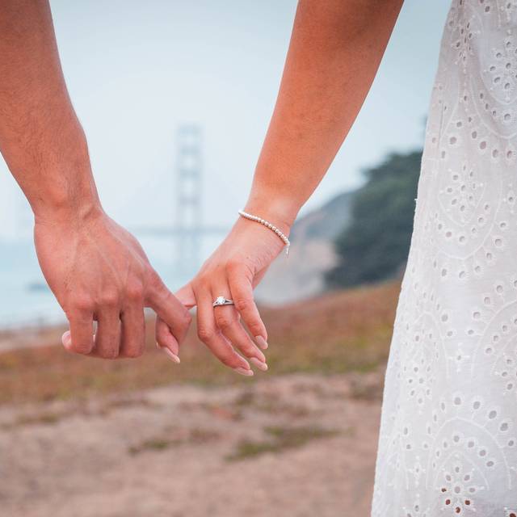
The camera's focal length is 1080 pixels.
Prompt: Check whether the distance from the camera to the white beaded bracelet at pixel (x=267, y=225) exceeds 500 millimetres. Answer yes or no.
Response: yes

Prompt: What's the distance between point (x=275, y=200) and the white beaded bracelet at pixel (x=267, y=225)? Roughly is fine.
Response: around 25 millimetres

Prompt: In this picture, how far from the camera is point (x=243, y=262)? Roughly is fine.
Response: around 1026 millimetres

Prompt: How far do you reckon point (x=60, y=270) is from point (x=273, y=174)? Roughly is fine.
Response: around 223 millimetres

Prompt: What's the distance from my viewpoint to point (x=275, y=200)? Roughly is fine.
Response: around 1036 millimetres

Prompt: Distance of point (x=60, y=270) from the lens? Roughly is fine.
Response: around 1007 millimetres

